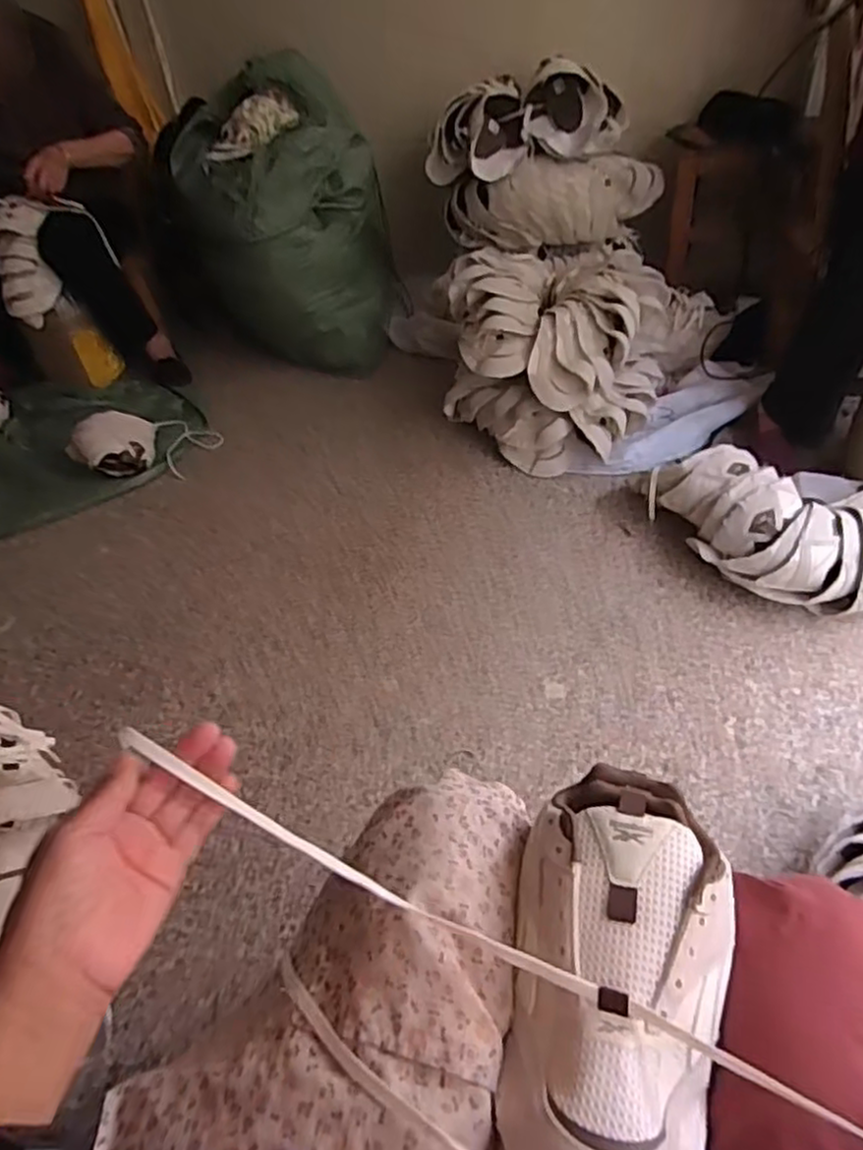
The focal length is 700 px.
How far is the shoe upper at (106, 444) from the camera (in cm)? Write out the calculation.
Endpoints: (66, 447), (155, 447)
Actual span ≈ 19.1 cm
Span in pixels = 155 − 66 = 89 px
Depth = focal length × actual span / span in pixels = 700 × 19.1 / 89 = 150.2 cm
